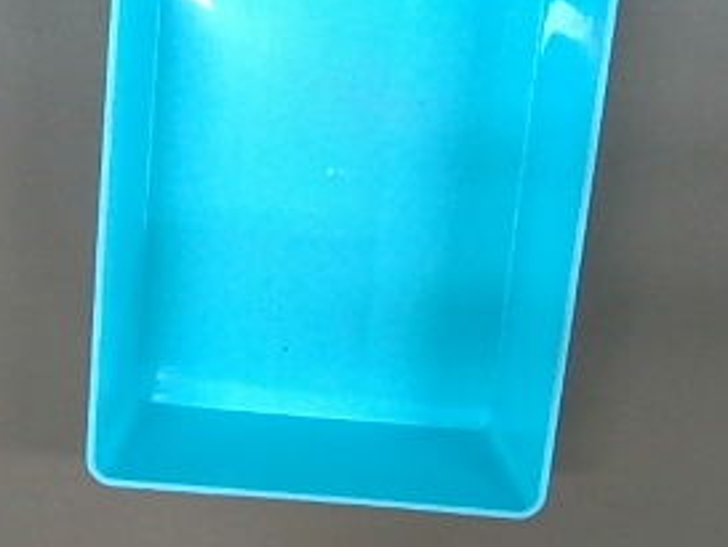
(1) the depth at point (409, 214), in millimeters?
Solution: 617 mm
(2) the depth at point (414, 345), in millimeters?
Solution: 635 mm
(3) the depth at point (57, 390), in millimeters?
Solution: 623 mm
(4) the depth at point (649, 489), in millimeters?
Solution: 669 mm
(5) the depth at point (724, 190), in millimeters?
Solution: 631 mm
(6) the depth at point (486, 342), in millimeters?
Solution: 638 mm
